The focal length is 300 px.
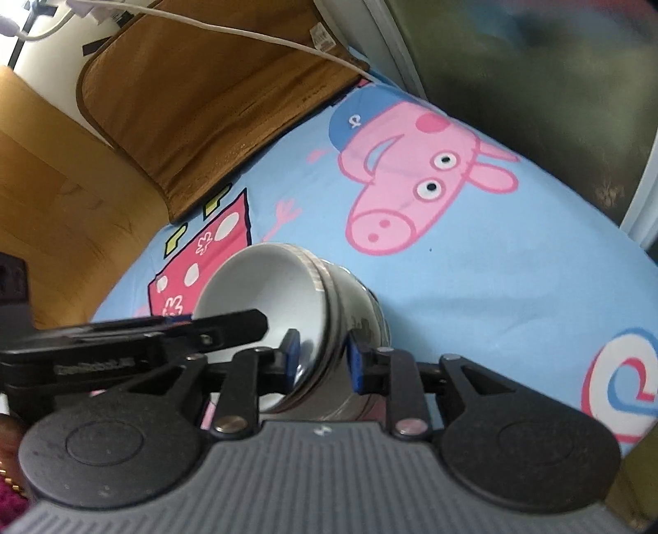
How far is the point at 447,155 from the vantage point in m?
0.23

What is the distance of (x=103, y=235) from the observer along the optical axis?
0.47 meters

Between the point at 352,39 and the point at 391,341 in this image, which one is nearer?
the point at 391,341

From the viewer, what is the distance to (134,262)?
471mm

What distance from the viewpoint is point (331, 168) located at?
0.29m

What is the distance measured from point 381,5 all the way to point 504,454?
0.50m

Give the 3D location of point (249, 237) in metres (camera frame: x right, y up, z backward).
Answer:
(-0.072, 0.026, -0.305)

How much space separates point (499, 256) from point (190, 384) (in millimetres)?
187

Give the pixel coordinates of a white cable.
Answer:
(263,37)

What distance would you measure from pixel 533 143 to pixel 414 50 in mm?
237

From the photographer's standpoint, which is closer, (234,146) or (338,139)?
(338,139)

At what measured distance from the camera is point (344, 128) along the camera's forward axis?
31.0 cm

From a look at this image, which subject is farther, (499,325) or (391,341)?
(391,341)

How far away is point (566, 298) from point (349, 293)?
138 mm

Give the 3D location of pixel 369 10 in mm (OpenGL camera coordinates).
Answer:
(76, 393, -352)

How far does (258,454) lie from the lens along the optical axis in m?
0.05

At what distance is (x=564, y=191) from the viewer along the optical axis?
17.2 cm

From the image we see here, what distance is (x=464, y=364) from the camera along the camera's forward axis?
0.267 ft
